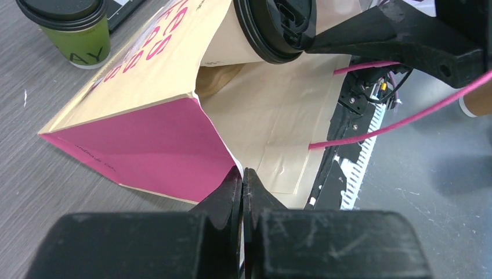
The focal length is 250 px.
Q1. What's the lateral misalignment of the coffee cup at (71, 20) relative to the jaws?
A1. left 19.3 centimeters

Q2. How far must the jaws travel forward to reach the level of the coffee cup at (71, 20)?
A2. 19.9 centimeters

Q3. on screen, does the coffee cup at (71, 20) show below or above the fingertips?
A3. above

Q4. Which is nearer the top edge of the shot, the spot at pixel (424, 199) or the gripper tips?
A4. the gripper tips

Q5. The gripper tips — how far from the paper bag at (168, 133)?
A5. 4.7 centimeters

